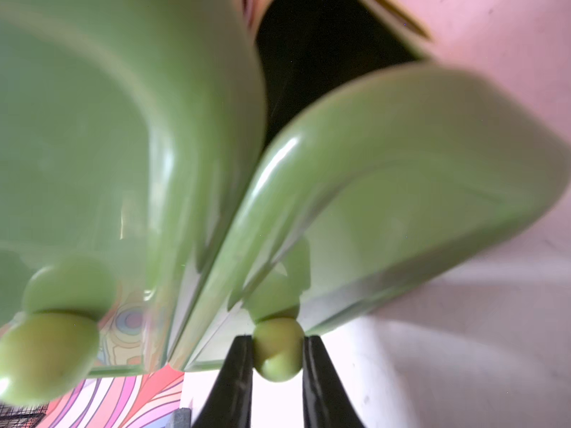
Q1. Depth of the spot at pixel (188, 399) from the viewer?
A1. 480 mm

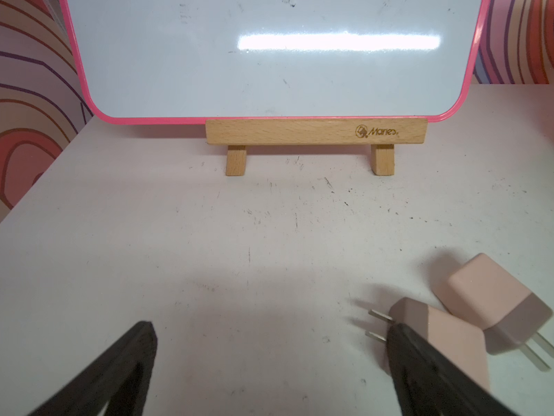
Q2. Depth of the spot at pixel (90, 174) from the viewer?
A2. 255 mm

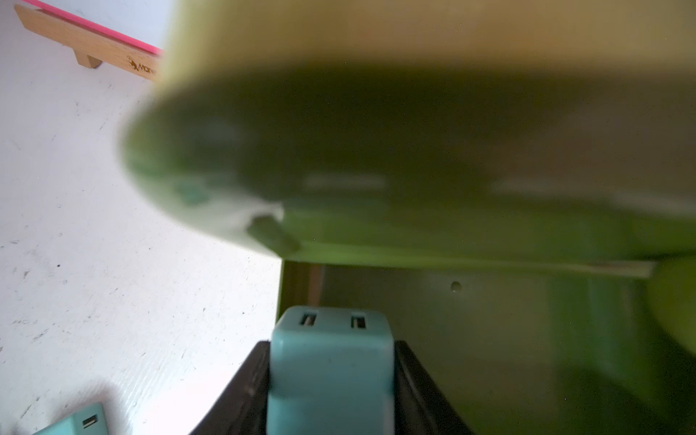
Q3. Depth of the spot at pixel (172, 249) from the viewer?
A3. 232 mm

